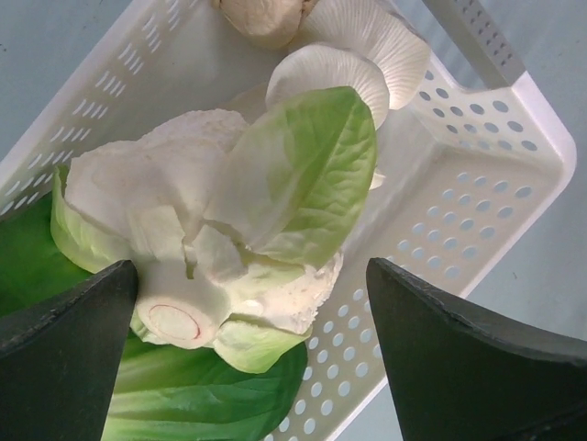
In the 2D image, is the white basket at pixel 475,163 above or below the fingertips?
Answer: In the 2D image, the white basket at pixel 475,163 is above the fingertips.
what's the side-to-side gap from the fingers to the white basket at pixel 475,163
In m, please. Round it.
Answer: It comes to 0.14 m right.
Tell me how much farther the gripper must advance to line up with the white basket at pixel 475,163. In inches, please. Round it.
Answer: 4 in ahead.
